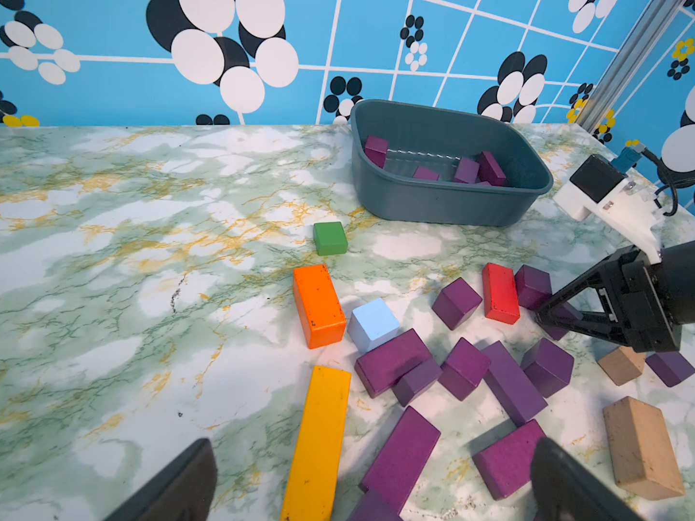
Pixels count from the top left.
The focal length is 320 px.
from the camera's view, the tan plain-wood rectangular block at (x=645, y=464) is, relative to the purple cube at (x=391, y=476), on the right.
With respect to the fingertips, the yellow bar at (x=314, y=471) shows up on the left side of the frame.
From the camera's view, the hand is located, with respect to the purple bar at (x=388, y=362), on the left.
The purple bar at (x=388, y=362) is the target; the vertical direction the tan plain-wood rectangular block at (x=645, y=464) needs to travel in the image is up.
Looking at the image, the yellow bar at (x=314, y=471) is positioned relative to the purple bar at (x=388, y=362) in this vertical direction: down.
The purple cube at (x=391, y=476) is the target; the vertical direction the purple bar at (x=388, y=362) needs to travel in the image is down.
